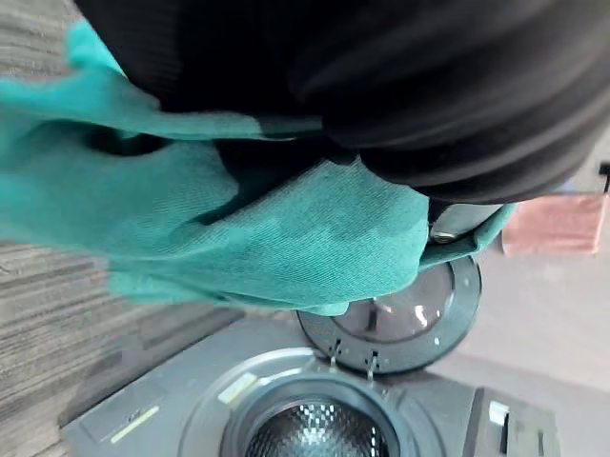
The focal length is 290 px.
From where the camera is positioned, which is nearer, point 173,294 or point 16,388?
point 173,294

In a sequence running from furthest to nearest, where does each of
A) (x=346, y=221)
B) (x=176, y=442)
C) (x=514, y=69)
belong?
(x=176, y=442), (x=346, y=221), (x=514, y=69)

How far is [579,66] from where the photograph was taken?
45 millimetres

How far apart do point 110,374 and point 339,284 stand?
74.5cm

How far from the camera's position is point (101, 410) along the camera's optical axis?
0.53 meters

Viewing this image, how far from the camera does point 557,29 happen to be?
4.1 centimetres

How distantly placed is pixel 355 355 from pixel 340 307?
0.60 metres

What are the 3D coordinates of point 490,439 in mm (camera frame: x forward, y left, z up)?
(478, -295, -336)

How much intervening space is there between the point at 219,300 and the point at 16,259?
62.1 cm

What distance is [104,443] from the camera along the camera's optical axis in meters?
0.47

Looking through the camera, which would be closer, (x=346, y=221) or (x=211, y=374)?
(x=346, y=221)

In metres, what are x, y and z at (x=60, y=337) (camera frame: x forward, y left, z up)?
(0.573, 0.504, -0.200)

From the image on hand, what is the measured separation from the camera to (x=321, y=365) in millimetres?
672

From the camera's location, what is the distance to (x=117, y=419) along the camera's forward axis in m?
0.51

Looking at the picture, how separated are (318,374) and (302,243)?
0.65 meters

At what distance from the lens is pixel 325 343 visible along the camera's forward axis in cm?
70.6

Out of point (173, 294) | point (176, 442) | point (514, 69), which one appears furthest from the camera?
point (176, 442)

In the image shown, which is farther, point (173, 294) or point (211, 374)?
point (211, 374)

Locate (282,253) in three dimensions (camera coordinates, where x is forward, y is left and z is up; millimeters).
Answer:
(79, 8, -4)

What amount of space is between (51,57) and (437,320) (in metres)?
0.90

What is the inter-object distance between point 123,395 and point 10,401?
196 mm

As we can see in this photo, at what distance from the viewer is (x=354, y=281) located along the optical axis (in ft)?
0.29

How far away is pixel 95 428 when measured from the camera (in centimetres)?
49.4
